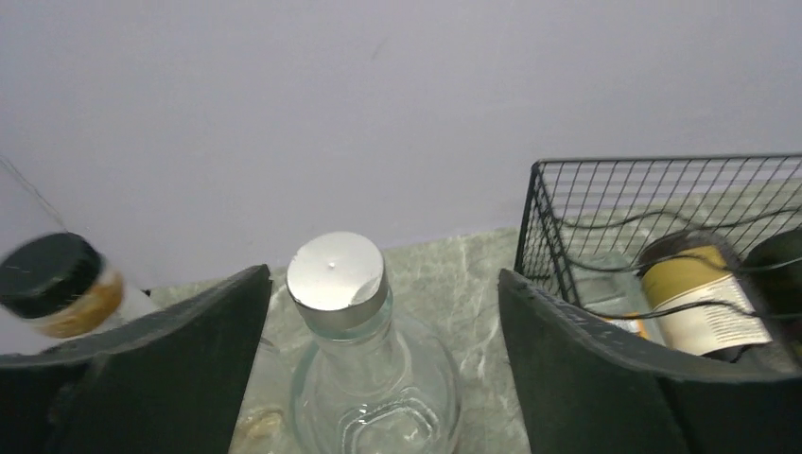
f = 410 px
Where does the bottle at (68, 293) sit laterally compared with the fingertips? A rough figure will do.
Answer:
left 10 cm
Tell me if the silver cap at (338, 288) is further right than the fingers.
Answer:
no
